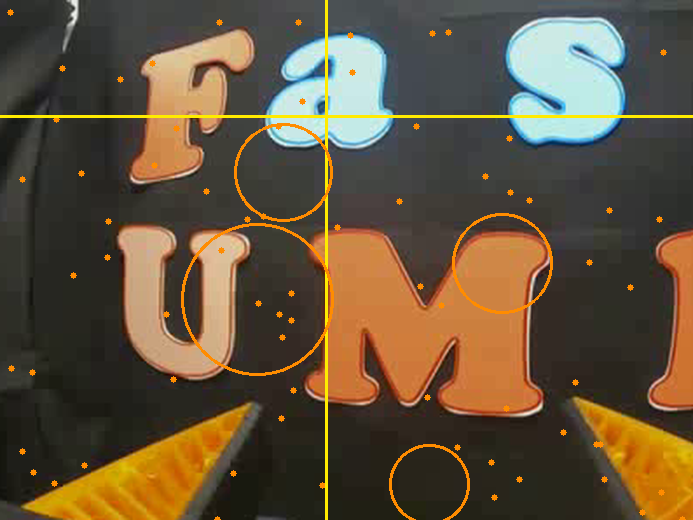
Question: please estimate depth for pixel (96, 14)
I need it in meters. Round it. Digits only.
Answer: 1.26

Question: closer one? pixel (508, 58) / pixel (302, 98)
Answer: pixel (508, 58)

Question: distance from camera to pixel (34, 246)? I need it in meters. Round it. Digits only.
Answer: 1.22

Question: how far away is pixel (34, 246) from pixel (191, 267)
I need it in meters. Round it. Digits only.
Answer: 0.49

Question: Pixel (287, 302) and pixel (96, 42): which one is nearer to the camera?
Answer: pixel (287, 302)

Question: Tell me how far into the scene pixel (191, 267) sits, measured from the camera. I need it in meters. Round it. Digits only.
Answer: 1.04

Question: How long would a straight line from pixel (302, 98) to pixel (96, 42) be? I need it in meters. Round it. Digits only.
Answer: 0.67

